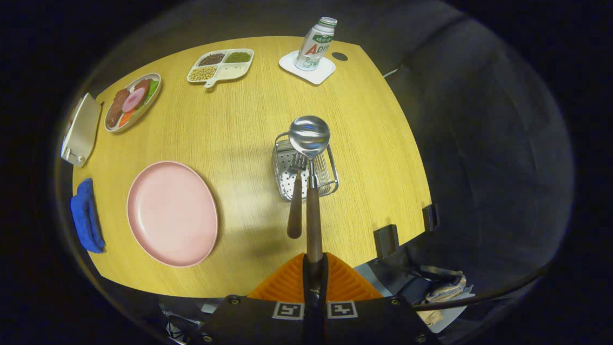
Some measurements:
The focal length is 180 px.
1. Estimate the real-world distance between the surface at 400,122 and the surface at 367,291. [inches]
Approx. 21.0 in.
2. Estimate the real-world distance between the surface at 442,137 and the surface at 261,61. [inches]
Approx. 29.4 in.
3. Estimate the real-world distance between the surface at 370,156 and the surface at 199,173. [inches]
Approx. 14.5 in.
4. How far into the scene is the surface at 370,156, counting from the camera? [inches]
Approx. 15.7 in.
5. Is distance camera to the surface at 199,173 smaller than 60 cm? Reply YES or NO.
YES.
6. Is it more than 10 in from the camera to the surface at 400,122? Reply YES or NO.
YES.
